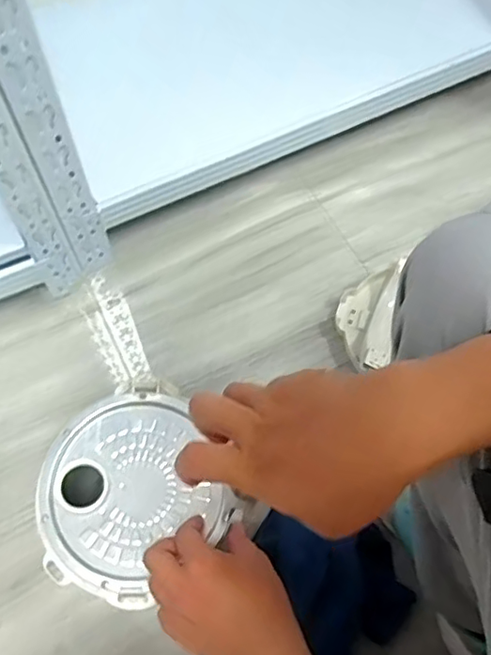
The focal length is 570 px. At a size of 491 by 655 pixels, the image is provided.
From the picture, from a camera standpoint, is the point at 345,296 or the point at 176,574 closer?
the point at 176,574

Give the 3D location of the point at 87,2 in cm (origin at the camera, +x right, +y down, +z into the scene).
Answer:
(-36.2, -74.5, 131.8)

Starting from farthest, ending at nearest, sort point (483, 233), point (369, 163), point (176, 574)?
point (369, 163) > point (176, 574) > point (483, 233)

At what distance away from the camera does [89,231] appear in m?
0.81

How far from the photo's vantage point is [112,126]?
1.53m

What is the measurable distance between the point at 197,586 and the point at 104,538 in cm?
13.0

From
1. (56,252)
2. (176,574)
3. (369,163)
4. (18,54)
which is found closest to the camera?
(176,574)

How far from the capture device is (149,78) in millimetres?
1443

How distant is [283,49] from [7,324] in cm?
96.5

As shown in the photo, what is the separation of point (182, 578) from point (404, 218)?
70.0cm

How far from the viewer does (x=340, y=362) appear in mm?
832

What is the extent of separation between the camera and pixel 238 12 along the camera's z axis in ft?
4.51

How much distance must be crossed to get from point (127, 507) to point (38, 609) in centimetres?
24.8

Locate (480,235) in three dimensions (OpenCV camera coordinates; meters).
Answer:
(0.159, -0.062, 0.394)

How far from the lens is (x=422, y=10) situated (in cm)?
117.8

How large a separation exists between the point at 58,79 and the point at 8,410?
98.0 cm

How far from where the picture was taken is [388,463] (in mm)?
287

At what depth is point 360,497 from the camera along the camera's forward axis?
0.29 meters

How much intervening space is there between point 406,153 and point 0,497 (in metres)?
0.84

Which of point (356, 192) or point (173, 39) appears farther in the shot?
point (173, 39)

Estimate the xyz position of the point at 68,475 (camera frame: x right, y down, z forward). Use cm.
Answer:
(-17.7, 14.7, 56.6)

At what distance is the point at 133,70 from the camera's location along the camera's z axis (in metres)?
1.42

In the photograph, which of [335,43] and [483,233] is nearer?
[483,233]
